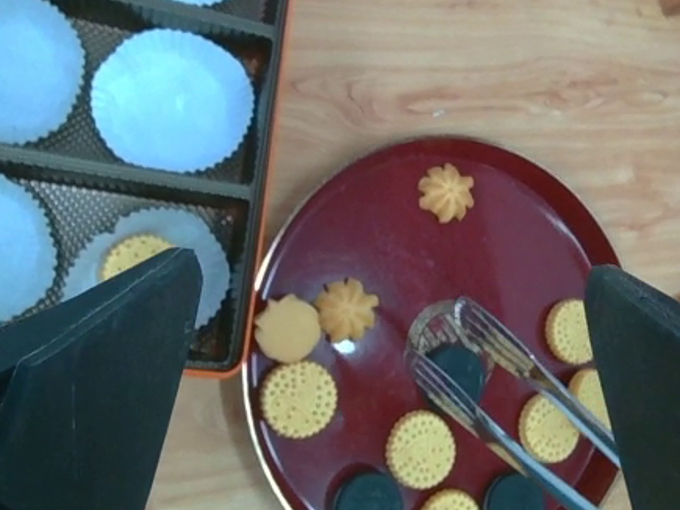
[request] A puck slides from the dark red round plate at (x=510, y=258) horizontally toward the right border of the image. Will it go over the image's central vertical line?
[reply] no
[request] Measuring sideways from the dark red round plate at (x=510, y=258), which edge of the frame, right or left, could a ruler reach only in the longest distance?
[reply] left
